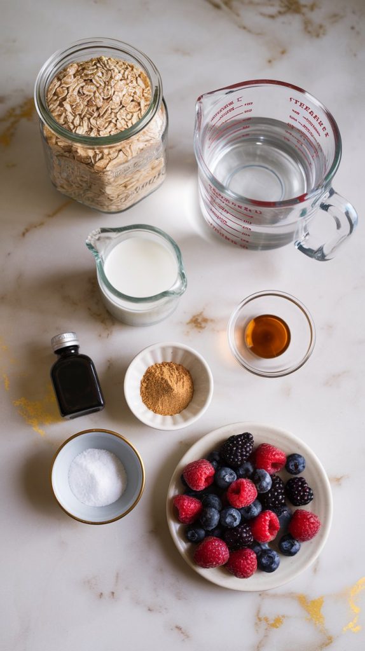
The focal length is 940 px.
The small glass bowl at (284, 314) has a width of 2.6 in.
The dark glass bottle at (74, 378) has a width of 1.2 in.
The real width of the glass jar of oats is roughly 3.4 in.
